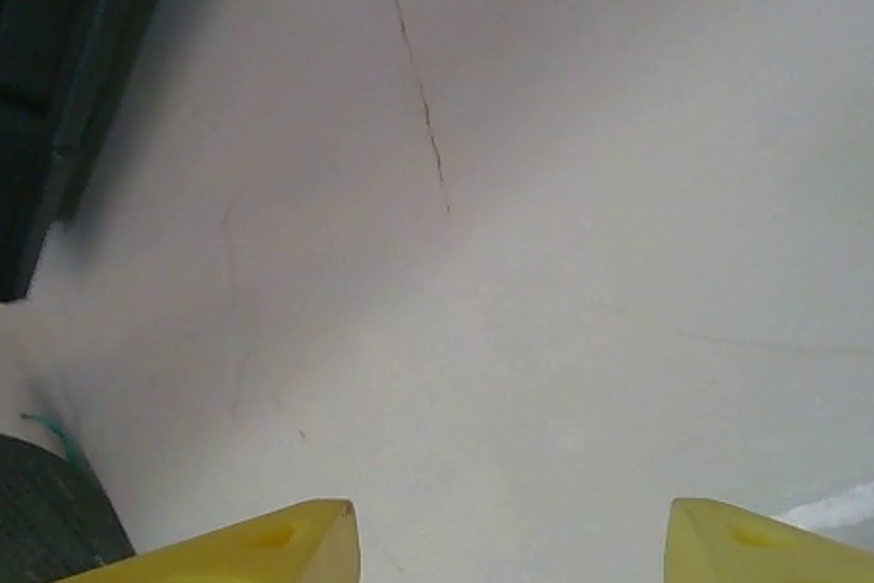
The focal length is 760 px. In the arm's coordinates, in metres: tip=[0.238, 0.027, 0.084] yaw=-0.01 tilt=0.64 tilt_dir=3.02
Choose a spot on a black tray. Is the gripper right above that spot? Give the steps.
Black tray: pixel (4, 35)
Spot straight below the gripper: (737, 319)
Offset right in the image ~ -0.191 m
Offset up in the image ~ 0.046 m
Image right, in the arm's axes = (cos(yaw), sin(yaw)) = (cos(-0.01), sin(-0.01)) = (1.000, -0.010)
Image up, in the arm's axes = (-sin(yaw), cos(yaw)) = (0.010, 1.000)
Move = offset right * image right + offset up * image up = -0.191 * (1.000, -0.010) + 0.046 * (0.010, 1.000) = (-0.191, 0.048) m
Goal = tip + move = (0.238, 0.027) + (-0.191, 0.048) = (0.047, 0.075) m
Distance to move = sqrt((-0.191)**2 + 0.048**2) = 0.197 m
Lined up (within 0.02 m)? 0.197 >= 0.02, so no
